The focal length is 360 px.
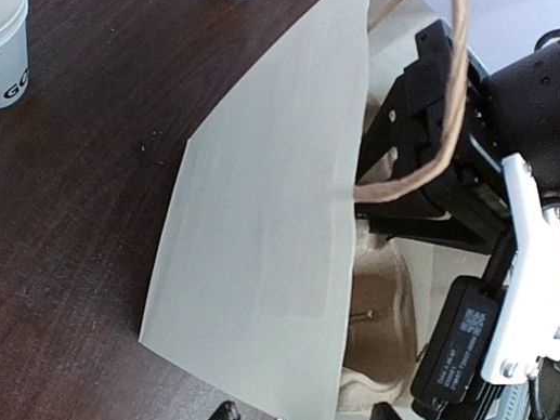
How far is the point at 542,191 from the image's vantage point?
0.363ft

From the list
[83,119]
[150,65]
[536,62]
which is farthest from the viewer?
[150,65]

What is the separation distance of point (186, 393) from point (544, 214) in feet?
1.106

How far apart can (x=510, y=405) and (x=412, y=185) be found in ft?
2.269

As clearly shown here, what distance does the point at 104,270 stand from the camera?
12.52 inches

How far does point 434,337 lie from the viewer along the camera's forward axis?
0.109 metres

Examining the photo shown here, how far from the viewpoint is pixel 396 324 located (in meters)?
0.192

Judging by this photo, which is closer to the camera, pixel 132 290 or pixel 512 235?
pixel 512 235

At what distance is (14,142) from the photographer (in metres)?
0.301

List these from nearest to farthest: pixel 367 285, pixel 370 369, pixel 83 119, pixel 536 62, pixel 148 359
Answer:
pixel 536 62 < pixel 370 369 < pixel 367 285 < pixel 148 359 < pixel 83 119

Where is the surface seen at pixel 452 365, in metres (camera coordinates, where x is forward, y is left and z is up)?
(0.101, -0.055, -0.050)

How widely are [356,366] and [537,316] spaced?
11.9cm

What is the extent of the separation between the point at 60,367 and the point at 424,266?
320 mm

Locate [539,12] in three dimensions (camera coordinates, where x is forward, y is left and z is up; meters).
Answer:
(0.459, -0.443, 0.355)

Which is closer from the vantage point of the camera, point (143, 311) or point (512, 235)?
point (512, 235)

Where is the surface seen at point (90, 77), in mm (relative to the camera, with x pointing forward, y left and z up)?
(351, 211, 148)

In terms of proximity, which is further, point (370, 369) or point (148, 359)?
point (148, 359)

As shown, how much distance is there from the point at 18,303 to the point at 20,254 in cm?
4.5

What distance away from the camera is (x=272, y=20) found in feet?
1.591

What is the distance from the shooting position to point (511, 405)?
0.535 meters

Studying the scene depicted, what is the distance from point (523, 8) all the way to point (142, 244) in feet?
2.258

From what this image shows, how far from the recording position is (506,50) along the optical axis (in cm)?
55.8

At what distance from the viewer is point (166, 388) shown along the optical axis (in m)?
0.314
